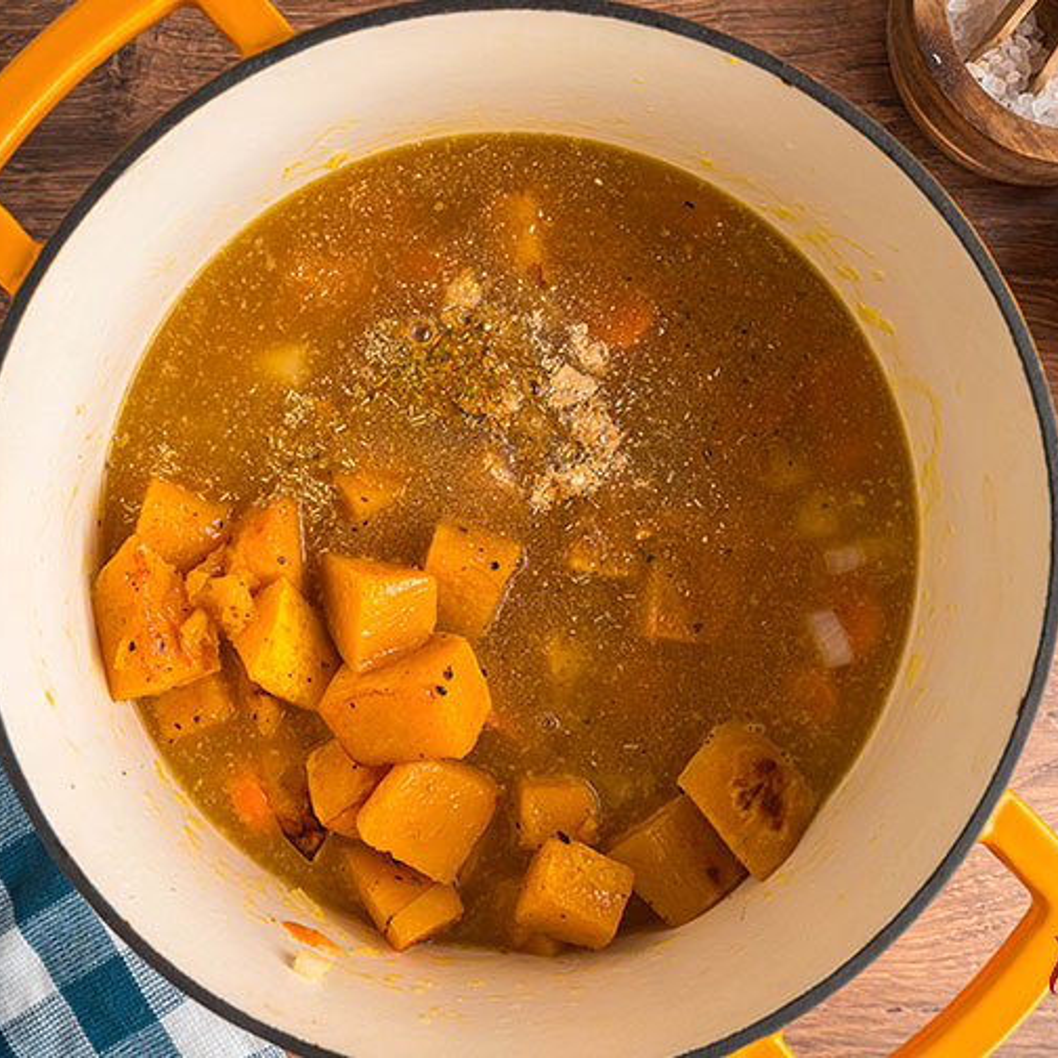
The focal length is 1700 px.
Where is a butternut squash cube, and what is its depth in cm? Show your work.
Pixel: (410, 706)
Opposite edges: (326, 723), (488, 685)
Span in the image = √((488 - 326)² + (723 - 685)²) = 166 px
Physical span ≈ 4.5 cm
Distance = focal length × physical span / span in the image = 1700 × 4.5 / 166 = 46.1 cm
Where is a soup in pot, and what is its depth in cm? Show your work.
Pixel: (509, 544)
Opposite edges: (175, 311), (842, 771)
Span in the image = √((842 - 175)² + (771 - 311)²) = 810 px
Physical span ≈ 22.8 cm
Distance = focal length × physical span / span in the image = 1700 × 22.8 / 810 = 47.9 cm
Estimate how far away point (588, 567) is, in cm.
47.2
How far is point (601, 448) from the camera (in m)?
0.470
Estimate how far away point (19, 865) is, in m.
0.501
